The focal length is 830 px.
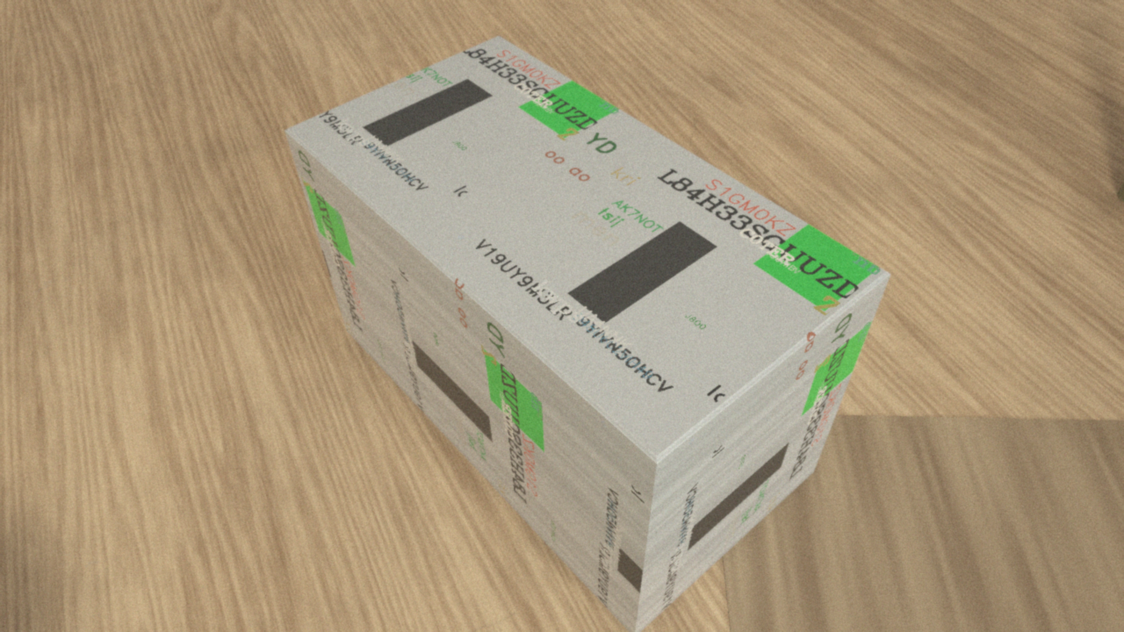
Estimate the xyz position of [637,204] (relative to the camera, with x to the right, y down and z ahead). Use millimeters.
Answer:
(16, -24, 180)

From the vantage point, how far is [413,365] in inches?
8.60

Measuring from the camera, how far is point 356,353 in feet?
0.826

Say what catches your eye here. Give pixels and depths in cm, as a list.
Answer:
- box (586, 312): 15.9 cm

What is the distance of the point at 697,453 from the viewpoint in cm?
14.8

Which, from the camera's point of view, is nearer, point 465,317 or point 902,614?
point 465,317

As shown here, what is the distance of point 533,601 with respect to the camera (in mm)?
199

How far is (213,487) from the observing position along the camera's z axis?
0.221m

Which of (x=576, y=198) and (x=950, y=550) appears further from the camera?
(x=950, y=550)

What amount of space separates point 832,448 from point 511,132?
0.120m

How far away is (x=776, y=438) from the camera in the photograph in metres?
0.177

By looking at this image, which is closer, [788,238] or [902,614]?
[788,238]

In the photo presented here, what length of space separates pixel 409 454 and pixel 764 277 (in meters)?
0.113

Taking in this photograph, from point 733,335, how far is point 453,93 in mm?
101

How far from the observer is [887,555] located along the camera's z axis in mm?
205

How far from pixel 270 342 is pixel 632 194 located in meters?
0.133

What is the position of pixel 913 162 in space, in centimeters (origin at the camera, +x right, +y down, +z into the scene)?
(13.1, -5.7, 31.1)

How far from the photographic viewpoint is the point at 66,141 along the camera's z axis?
0.327 m
